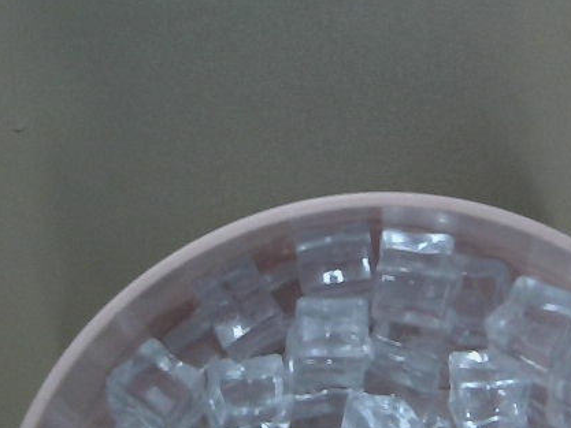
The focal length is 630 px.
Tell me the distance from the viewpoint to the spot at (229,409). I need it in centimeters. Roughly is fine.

I'd estimate 20cm.

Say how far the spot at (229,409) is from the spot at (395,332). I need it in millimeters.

About 59mm apart.

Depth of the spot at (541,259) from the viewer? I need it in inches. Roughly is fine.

It's about 7in away.

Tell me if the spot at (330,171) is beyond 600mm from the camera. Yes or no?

No

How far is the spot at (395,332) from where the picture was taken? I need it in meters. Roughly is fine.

Somewhere near 0.19m.

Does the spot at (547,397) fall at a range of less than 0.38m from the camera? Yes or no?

Yes

